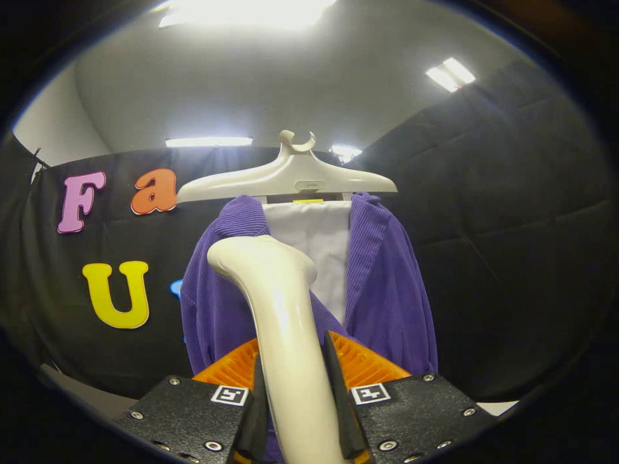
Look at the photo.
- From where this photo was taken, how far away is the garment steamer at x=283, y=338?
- Its depth is about 0.10 m.
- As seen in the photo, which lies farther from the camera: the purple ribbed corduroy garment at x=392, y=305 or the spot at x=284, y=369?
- The farther one is the purple ribbed corduroy garment at x=392, y=305.
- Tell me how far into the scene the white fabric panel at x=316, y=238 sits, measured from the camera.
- I'd estimate 0.29 m.
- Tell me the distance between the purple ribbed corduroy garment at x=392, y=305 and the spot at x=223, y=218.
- Estimated: 0.26 m.
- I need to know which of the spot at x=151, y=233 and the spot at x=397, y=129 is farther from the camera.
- That would be the spot at x=397, y=129.
